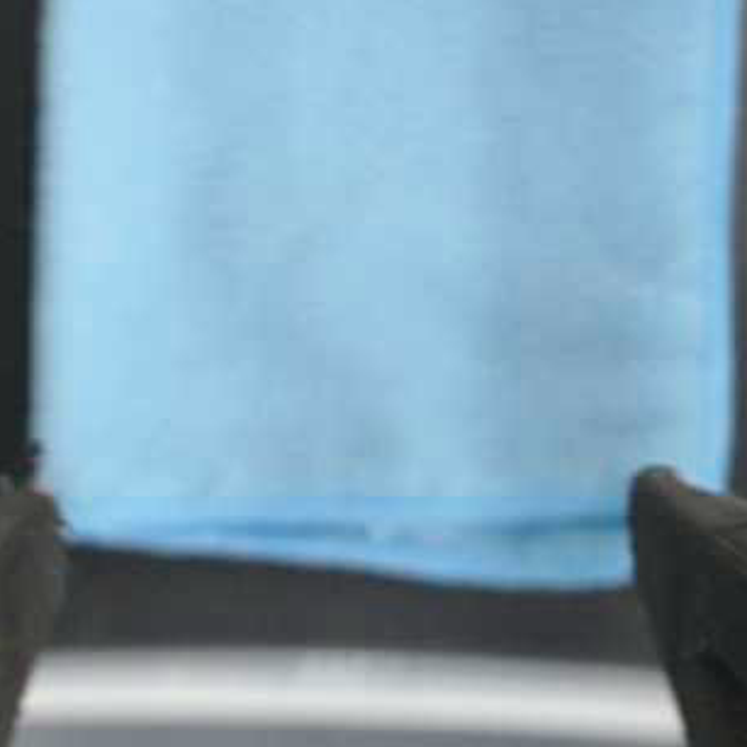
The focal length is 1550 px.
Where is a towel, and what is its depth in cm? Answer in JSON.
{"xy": [385, 139], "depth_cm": 32.6}
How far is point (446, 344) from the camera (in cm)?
32.8
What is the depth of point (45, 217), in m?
0.33
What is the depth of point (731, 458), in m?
0.34
